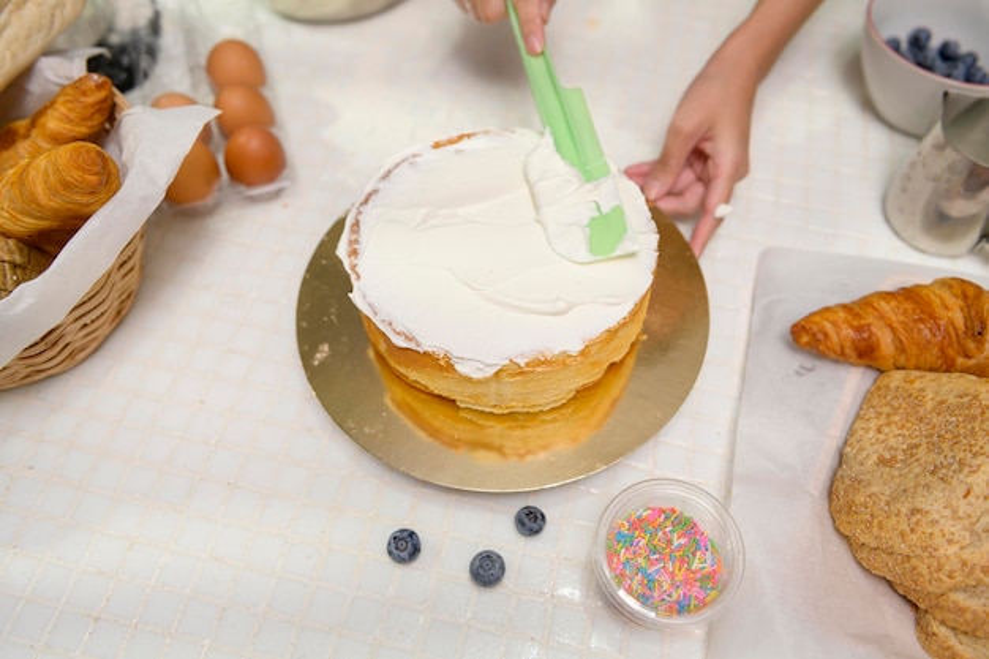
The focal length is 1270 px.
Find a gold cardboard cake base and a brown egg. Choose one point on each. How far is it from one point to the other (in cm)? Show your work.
Gold cardboard cake base: at (482, 459), depth: about 71.4 cm
Brown egg: at (195, 176), depth: about 83.3 cm
Gap in the image plane: about 25.6 cm
Depth gap = 83.3 - 71.4 = 11.9 cm
Distance = sqrt(gap in the image plane^2 + depth gap^2) = sqrt(25.6^2 + 11.9^2) = 28.2 cm
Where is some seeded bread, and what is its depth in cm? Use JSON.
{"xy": [918, 468], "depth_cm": 68.5}
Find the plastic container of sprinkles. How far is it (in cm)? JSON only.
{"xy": [669, 553], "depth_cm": 68.1}
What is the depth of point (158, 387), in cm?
78.2
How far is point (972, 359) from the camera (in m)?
0.731
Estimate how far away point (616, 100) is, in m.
0.954
